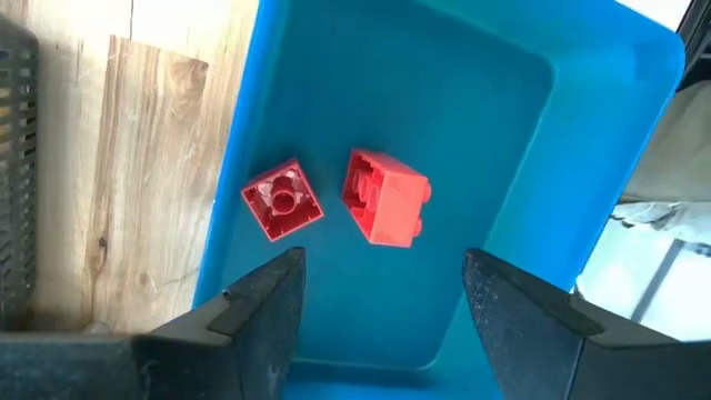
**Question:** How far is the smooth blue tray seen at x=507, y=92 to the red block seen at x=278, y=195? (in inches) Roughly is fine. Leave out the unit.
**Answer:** 6

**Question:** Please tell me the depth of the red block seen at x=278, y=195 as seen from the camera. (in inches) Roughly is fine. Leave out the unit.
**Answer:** 7

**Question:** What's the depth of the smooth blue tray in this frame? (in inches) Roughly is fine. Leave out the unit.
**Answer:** 9

